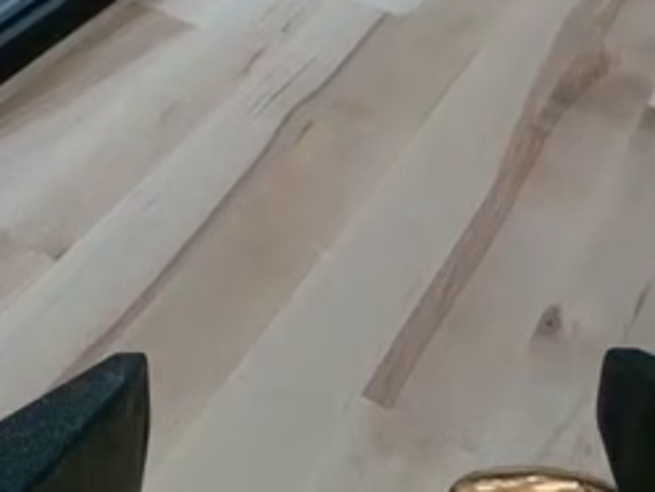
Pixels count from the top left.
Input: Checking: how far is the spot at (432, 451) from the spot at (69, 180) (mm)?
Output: ~194 millimetres
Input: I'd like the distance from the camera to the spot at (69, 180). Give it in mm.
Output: ~371 millimetres
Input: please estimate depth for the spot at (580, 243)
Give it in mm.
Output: ~366 millimetres
